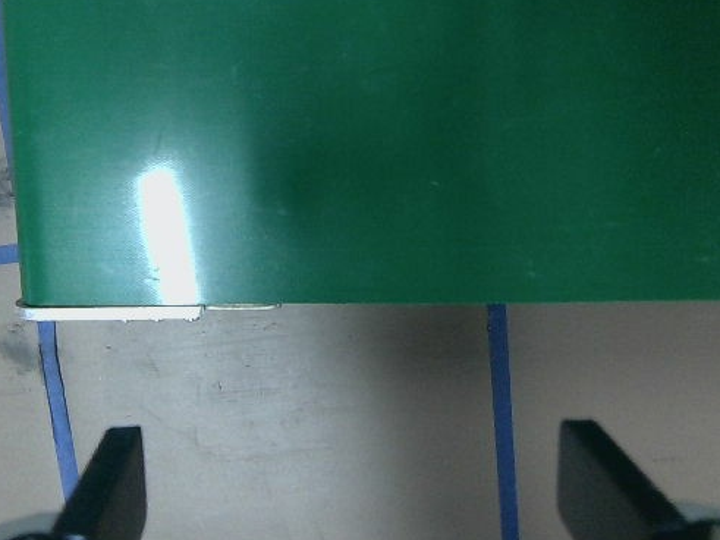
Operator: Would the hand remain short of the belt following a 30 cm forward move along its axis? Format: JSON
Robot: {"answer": false}
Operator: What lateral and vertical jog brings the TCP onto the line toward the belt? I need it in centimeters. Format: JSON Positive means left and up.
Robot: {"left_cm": -2.2, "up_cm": 7.5}
